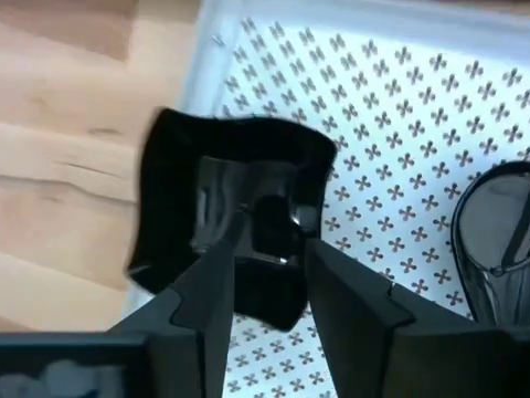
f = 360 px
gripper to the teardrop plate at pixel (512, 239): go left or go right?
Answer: Hmm, right.
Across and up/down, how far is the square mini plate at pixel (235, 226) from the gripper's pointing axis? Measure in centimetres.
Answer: The gripper should go 1.5 cm left and 2.2 cm down.
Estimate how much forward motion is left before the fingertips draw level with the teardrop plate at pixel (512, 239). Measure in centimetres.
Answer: Estimated 4.0 cm.
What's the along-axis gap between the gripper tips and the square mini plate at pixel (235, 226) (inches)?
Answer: Approximately 2.8 in.
